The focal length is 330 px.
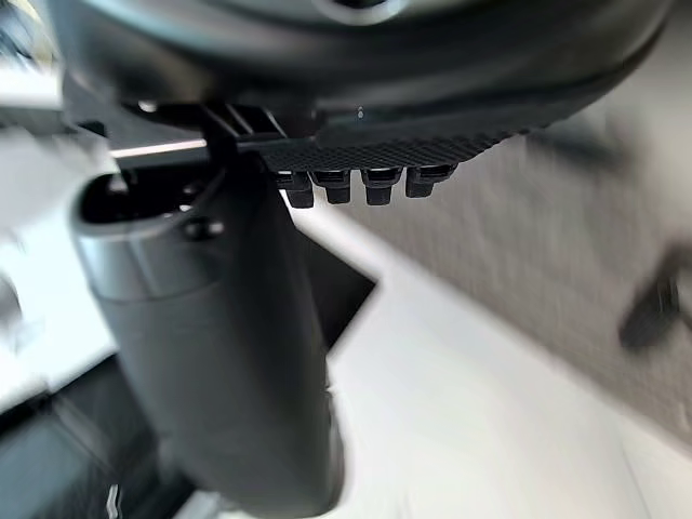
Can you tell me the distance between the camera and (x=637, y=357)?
1.724ft

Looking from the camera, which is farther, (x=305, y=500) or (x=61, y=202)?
(x=61, y=202)

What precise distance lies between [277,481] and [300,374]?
0.027 metres

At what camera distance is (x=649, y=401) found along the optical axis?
540 mm

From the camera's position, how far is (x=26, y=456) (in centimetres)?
19.0

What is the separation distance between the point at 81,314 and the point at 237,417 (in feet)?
0.937

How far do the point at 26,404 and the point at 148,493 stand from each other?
0.101 m

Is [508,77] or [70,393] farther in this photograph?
[70,393]

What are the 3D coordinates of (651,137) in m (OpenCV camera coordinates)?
(0.406, -0.169, 0.434)

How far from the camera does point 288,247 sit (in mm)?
61

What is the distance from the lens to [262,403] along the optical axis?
0.198 feet

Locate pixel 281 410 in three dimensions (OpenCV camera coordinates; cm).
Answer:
(-1.4, 2.9, 6.3)

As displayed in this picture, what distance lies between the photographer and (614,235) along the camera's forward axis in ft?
1.585

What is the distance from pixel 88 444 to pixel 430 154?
0.270 metres

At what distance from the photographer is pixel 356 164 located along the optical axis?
7.9 centimetres

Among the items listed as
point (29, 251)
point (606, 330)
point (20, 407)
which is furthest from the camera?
point (606, 330)

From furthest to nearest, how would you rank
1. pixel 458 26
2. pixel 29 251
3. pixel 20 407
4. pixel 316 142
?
pixel 29 251, pixel 20 407, pixel 316 142, pixel 458 26

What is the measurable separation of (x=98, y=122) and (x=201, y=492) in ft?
0.799

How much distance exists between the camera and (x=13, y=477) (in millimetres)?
180

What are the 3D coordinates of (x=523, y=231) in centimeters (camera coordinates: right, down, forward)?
(27.7, -5.0, 52.4)

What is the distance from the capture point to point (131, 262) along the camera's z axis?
4.3cm

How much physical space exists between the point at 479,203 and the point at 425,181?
18.49 inches

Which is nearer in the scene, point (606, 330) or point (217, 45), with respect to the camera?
point (217, 45)
